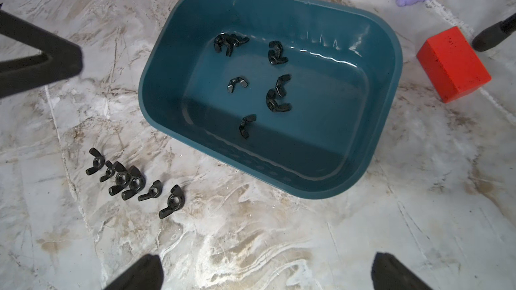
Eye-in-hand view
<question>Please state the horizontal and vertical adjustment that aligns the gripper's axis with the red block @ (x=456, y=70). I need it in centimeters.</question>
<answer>Go 17.1 cm right and 4.8 cm up.</answer>
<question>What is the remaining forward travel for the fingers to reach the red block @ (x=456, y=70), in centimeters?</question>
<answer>Estimated 14.8 cm.</answer>
